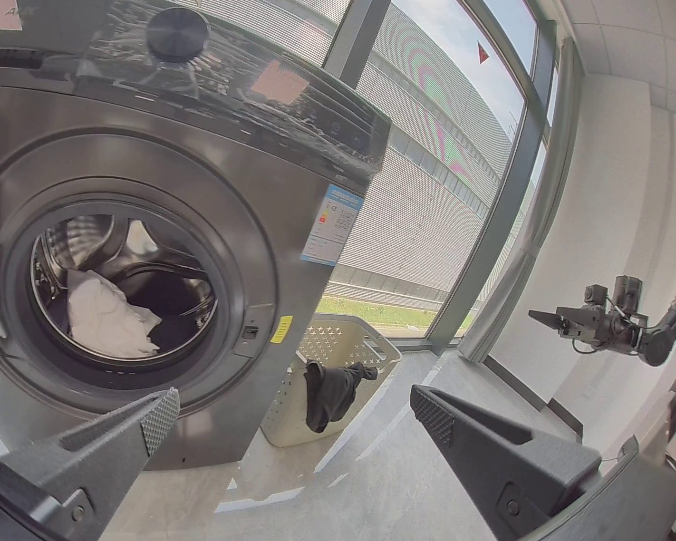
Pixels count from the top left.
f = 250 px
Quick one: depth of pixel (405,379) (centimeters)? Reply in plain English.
From the viewpoint of this photo, pixel (405,379) is 132 cm away.
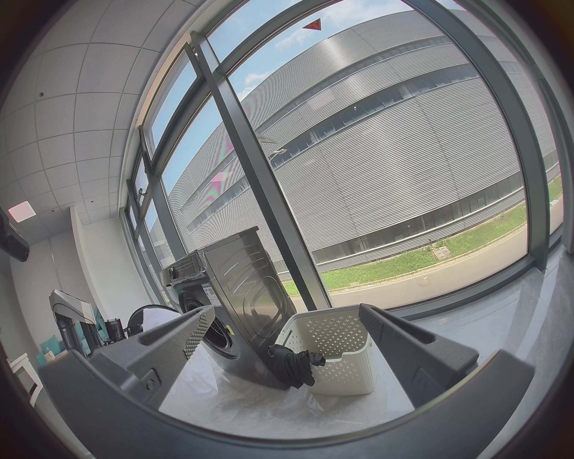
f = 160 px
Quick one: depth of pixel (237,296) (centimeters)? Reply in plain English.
From the viewpoint of this photo, pixel (237,296) is 61 cm away.
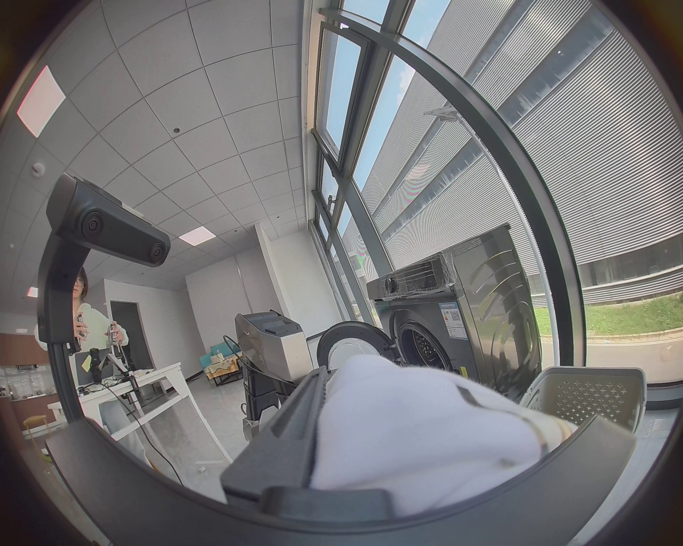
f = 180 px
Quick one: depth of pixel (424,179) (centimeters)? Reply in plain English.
From the viewpoint of this photo, pixel (424,179) is 101 cm away.
